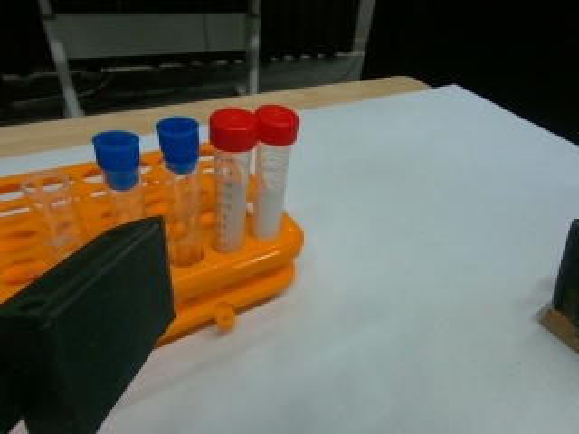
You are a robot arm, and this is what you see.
> Under 3 feet from the camera, the spot at pixel (270, 71)? (Y/N)
N
> Taking the spot at pixel (113, 179) as the reference, how far behind it is the spot at pixel (170, 38) in depth? Measure in feet. No need to be exact. Digits only.
5
> Out of the spot at pixel (214, 85) and the spot at pixel (218, 24), which is closer in?
spot at pixel (218, 24)
> Please compute the straight-line distance between the spot at pixel (113, 179) and the spot at pixel (357, 51). Measure in feet. No need to be exact. Digits only.
9
> What distance is the spot at pixel (357, 51) from the camera at? Measure in feet. No need to be exact. Digits only.
9
> how far apart the spot at pixel (218, 24) and the spot at pixel (270, 71)
Measure in feet. No need to be exact. Digits only.
2
